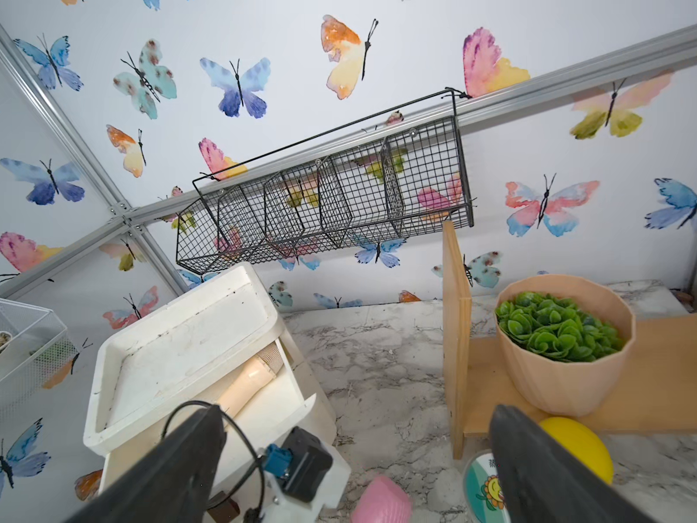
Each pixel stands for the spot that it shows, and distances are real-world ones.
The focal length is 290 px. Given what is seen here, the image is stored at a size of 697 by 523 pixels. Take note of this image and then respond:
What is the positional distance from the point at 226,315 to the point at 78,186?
55.3cm

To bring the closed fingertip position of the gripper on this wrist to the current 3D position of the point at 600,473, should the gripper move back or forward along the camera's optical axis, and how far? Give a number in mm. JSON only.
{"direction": "forward", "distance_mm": 196}

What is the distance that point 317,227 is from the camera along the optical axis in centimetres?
66.8

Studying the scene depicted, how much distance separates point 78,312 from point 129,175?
1.068ft

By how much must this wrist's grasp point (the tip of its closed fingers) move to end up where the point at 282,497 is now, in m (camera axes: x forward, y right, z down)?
(0.101, -0.044, 0.098)

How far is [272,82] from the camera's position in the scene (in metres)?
0.54

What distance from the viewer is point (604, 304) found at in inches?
13.94

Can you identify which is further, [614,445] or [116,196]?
[116,196]

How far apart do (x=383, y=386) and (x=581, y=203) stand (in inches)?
19.13

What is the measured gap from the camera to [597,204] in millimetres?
524

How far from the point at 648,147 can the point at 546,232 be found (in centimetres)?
18.4

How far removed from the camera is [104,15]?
535mm

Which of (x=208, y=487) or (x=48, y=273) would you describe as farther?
(x=48, y=273)

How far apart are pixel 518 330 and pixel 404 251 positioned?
14.71 inches

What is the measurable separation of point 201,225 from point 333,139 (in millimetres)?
423

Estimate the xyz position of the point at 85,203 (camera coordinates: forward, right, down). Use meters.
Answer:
(0.712, -0.644, -0.132)

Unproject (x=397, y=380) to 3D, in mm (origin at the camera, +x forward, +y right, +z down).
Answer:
(581, 99, 219)

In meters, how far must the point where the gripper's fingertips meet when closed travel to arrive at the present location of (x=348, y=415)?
0.51

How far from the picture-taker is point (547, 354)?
31.4 cm

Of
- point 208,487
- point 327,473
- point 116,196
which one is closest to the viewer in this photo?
point 208,487

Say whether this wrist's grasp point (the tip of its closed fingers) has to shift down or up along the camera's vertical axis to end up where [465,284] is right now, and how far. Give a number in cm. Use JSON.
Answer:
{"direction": "up", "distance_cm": 2.9}

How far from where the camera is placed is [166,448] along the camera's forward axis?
0.244 feet

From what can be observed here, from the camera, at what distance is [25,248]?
0.61 m

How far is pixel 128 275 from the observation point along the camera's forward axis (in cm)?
79.1

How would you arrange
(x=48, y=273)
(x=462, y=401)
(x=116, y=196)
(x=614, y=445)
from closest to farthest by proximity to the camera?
(x=462, y=401) → (x=614, y=445) → (x=48, y=273) → (x=116, y=196)

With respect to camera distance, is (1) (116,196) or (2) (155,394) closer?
(2) (155,394)

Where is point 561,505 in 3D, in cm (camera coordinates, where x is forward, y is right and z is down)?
(6.8, 4.9, 5.3)
